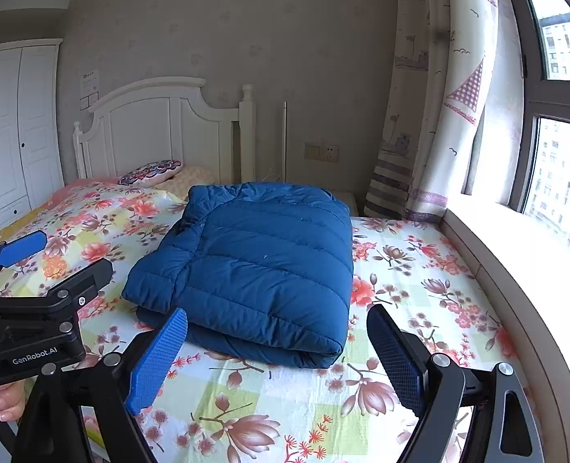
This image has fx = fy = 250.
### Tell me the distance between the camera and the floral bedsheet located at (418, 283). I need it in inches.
15.1 inches

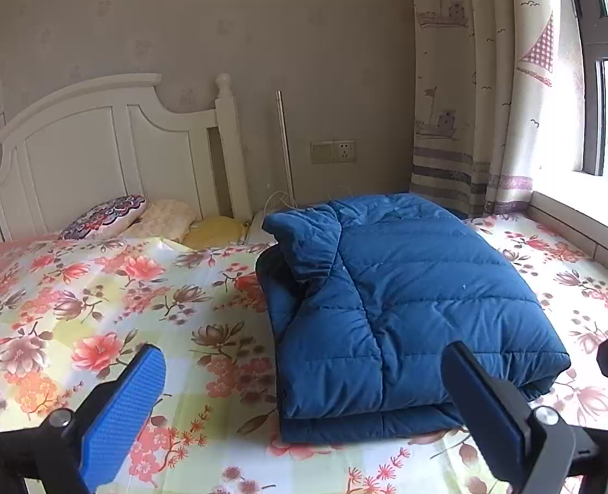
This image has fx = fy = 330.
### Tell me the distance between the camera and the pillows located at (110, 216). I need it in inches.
38.2 inches

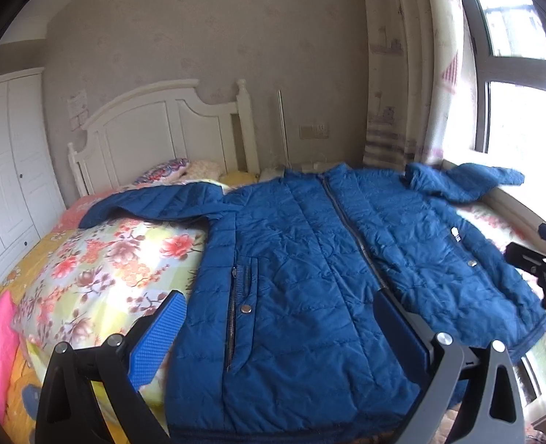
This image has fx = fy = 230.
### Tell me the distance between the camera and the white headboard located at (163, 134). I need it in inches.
47.6 inches

